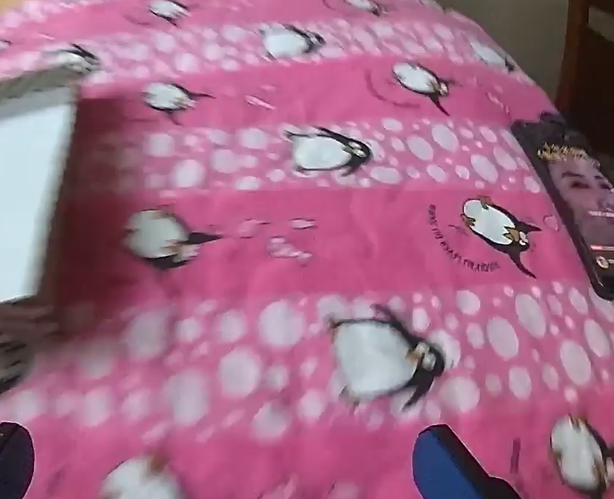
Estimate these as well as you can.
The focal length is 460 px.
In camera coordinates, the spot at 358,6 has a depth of 379 mm.
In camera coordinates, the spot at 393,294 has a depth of 200 mm.
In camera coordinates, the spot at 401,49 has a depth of 334 mm.
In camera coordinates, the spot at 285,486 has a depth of 145 mm.
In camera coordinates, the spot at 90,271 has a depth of 208 mm.
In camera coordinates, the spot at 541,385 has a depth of 169 mm.
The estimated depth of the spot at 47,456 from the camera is 146 mm.
